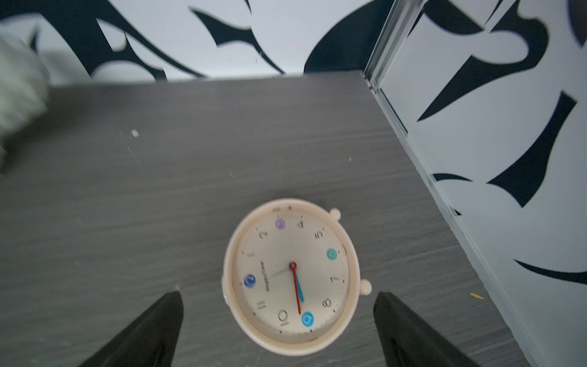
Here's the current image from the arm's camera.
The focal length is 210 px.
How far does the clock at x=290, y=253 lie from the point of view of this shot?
About 193 mm.
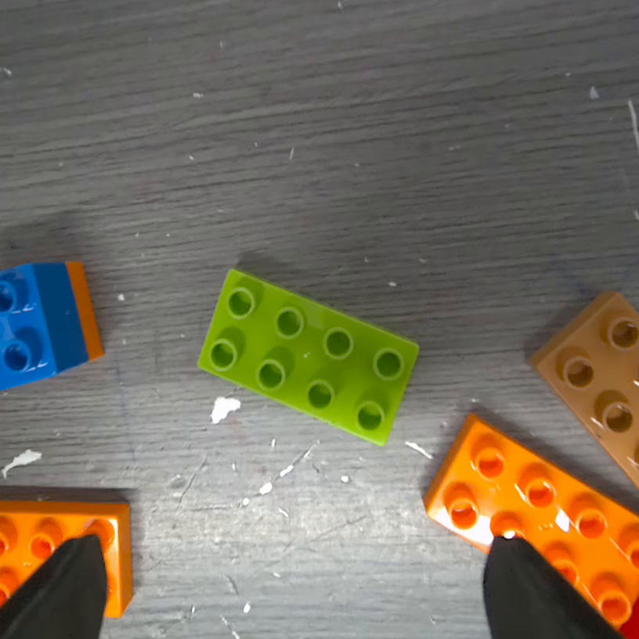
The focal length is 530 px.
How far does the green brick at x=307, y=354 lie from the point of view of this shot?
About 161 mm.
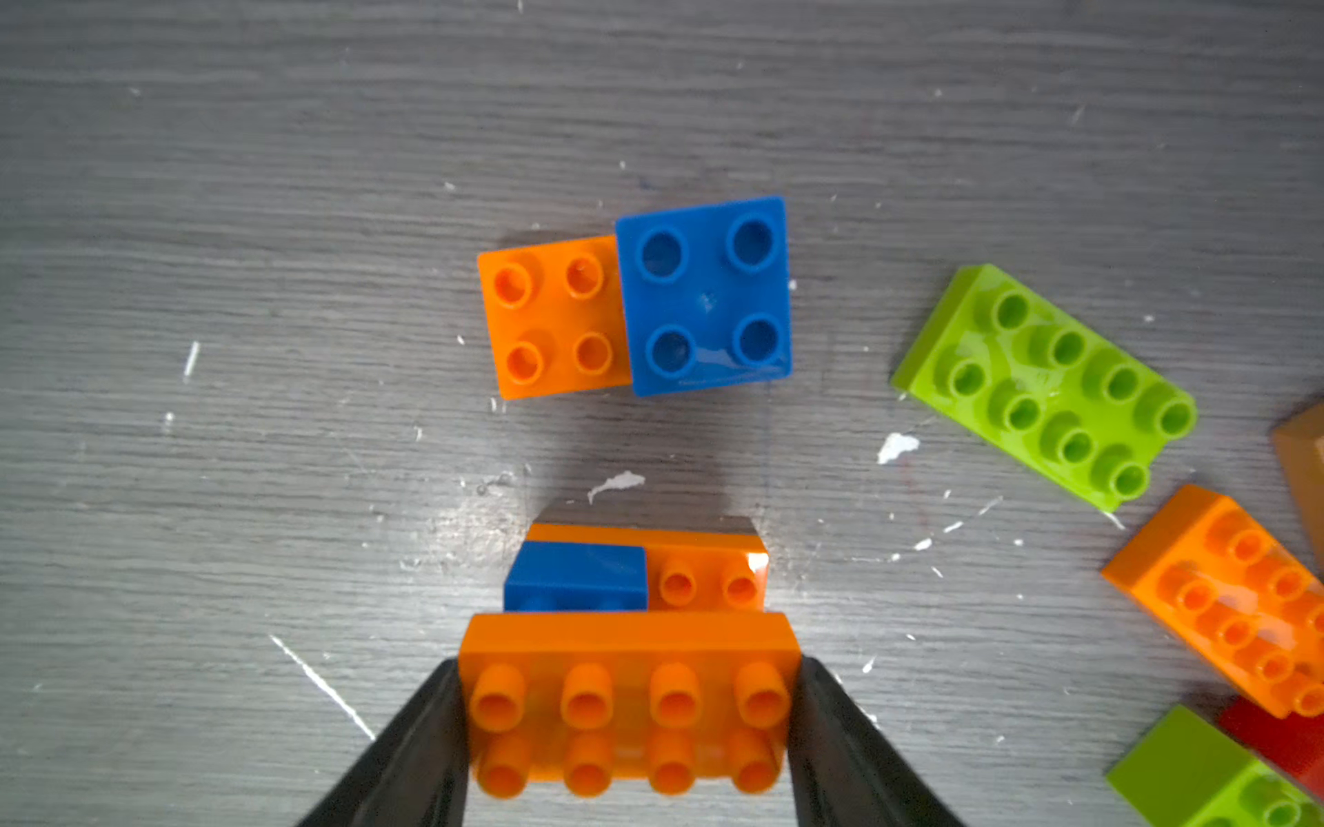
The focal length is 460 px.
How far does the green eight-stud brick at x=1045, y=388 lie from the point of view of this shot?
About 107 mm.
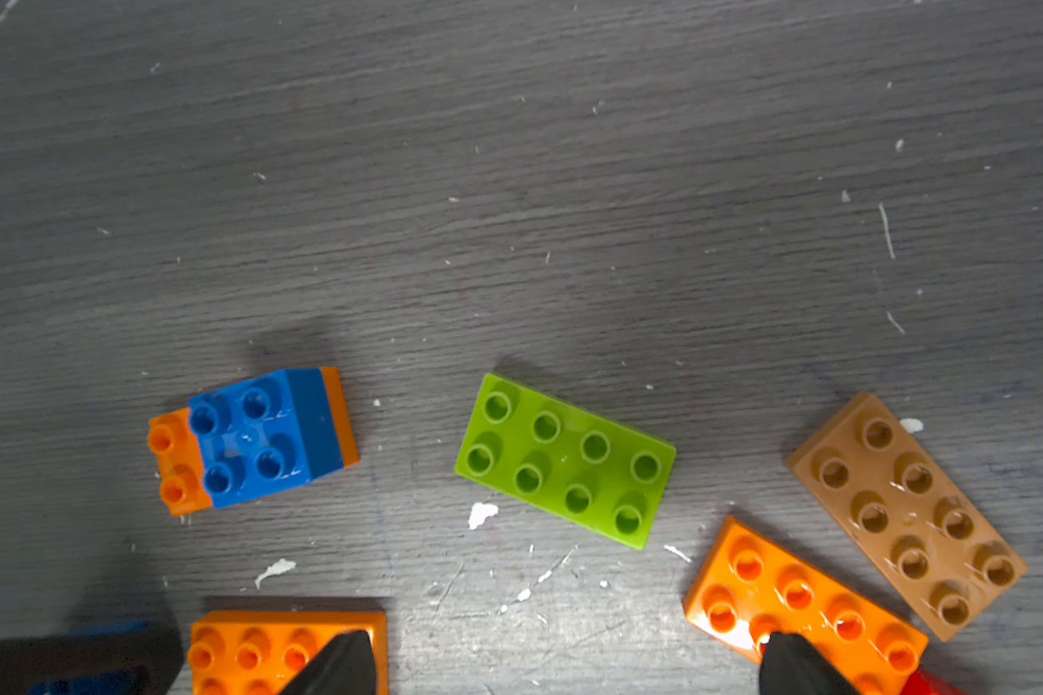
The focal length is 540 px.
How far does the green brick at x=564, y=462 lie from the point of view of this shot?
About 163 mm.
